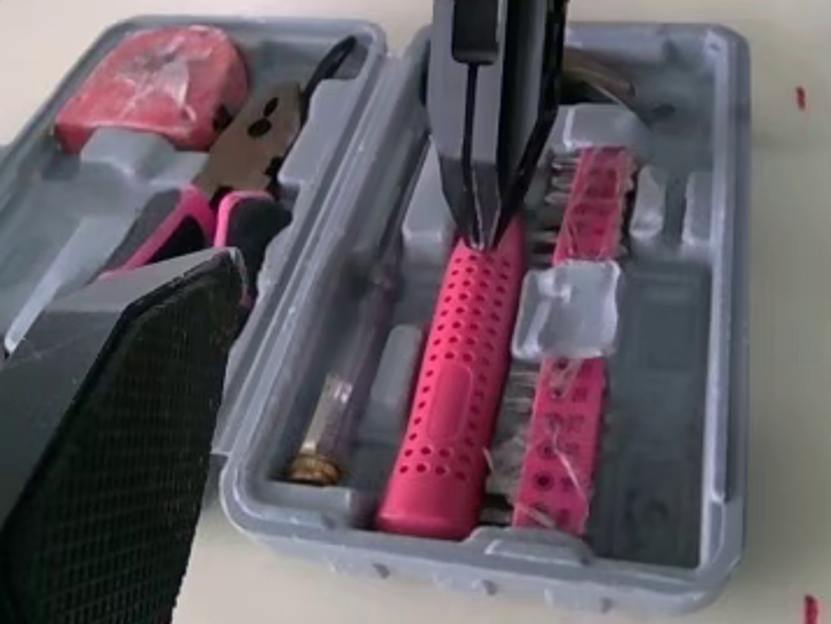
### If you listed the objects in the order a Hebrew reader scans a line, which comes last, the pink perforated handle or the red tape measure?
the red tape measure

### If a cloth is pulled across the picture starting from the right edge, which gets covered first: the red tape measure or the pink perforated handle?
the pink perforated handle

### With a dark bar growing down from the image's top, would the red tape measure stay uncovered longer than the pink perforated handle?
no

### Scanning the photo from its right edge to its left, does the centre come after or before the open grey tool case at (704, 420)?
after

